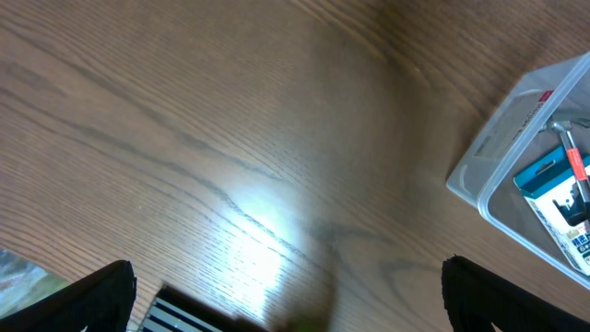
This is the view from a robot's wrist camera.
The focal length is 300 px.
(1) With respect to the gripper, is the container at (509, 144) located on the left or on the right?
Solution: Right.
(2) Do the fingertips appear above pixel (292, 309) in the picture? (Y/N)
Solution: Y.
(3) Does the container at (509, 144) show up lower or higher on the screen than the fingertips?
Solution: Higher.
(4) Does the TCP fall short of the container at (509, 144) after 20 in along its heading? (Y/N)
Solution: N.
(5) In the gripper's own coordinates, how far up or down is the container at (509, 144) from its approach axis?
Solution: 1.2 in down.
